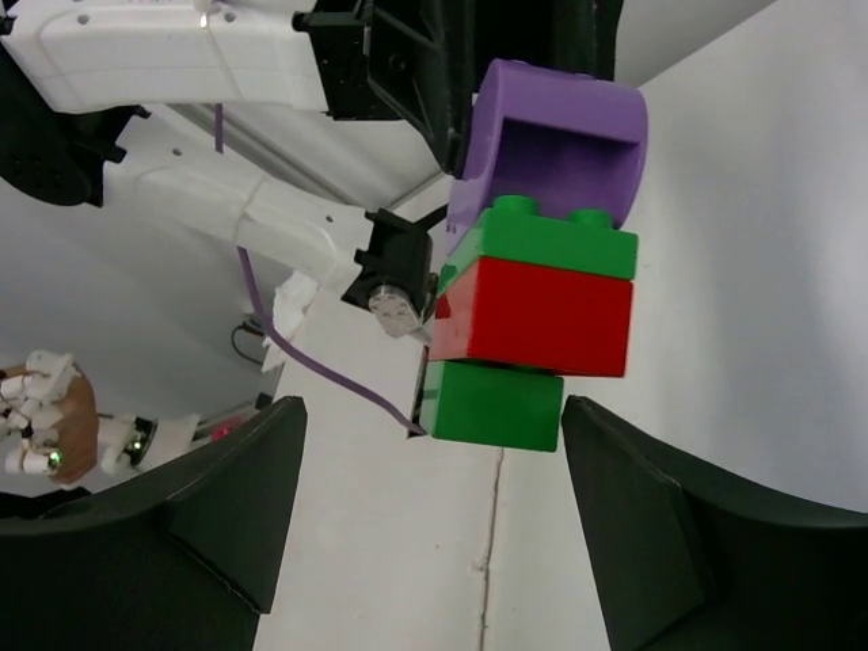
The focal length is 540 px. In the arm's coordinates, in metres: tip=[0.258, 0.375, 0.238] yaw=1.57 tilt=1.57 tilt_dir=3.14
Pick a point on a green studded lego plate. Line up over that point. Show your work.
Green studded lego plate: pixel (583, 243)
Spot straight below the gripper: (760, 587)
Gap right in the image ≈ 0.064 m (measured parallel to the ground, though from here the point appears left of the landing spot)
Gap up in the image ≈ -0.002 m
Image right, in the arm's axes = (cos(yaw), sin(yaw)) = (cos(1.57), sin(1.57)) = (0.001, 1.000)
Image up, in the arm's axes = (-sin(yaw), cos(yaw)) = (-1.000, 0.001)
Move = gap right * image right + gap up * image up = 0.064 * (0.001, 1.000) + (-0.002) * (-1.000, 0.001) = (0.002, 0.064) m
New position = tip + move = (0.258, 0.375) + (0.002, 0.064) = (0.260, 0.439) m
Length of the move = sqrt(0.002^2 + 0.064^2) = 0.064 m
Lined up already (within 0.02 m)? 0.064 >= 0.02, so no
